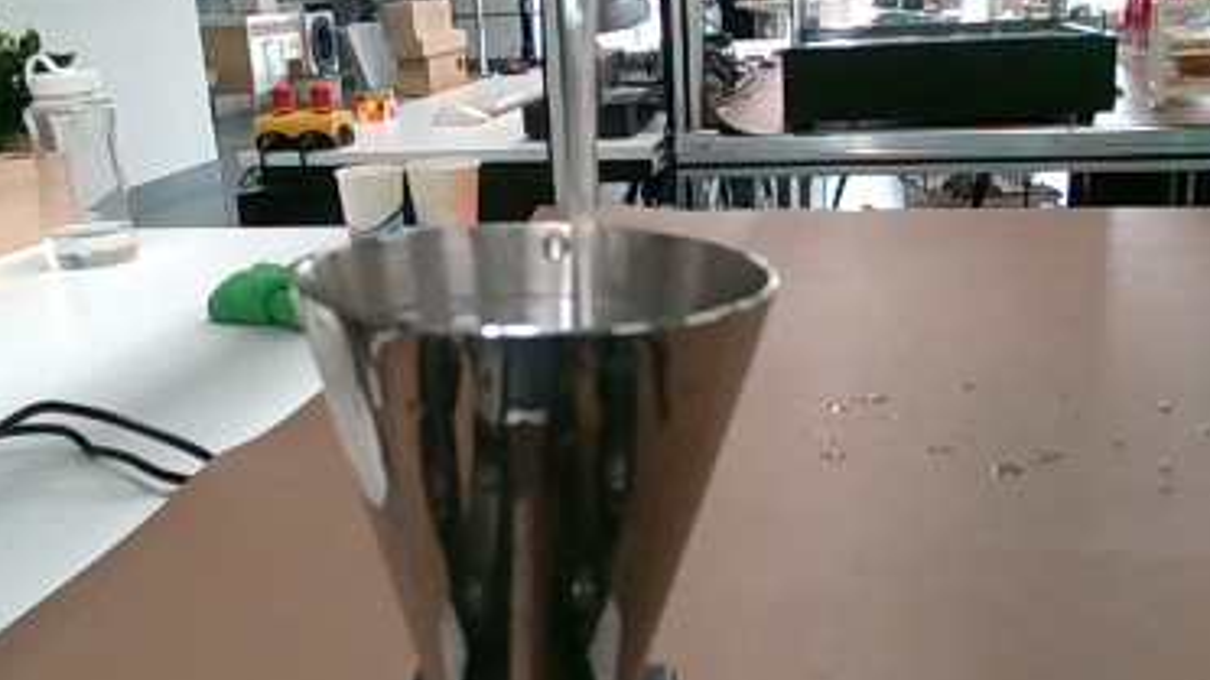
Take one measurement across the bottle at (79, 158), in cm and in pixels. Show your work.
Actual size ≈ 7.5 cm
Edge pixels: (37, 165), (114, 153)
Size in the image = sqrt((114 - 37)^2 + (165 - 153)^2) = 78 px
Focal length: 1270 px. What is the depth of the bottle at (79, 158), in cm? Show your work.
Depth = focal length * actual size / size in the image = 1270 * 7.5 / 78 = 122.1 cm
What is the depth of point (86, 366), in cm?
93.3
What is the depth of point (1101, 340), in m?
0.840
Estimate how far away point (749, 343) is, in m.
0.127
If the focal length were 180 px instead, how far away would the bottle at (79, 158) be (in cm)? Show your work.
Depth = focal length * actual size / size in the image = 180 * 7.5 / 78 = 17.3 cm
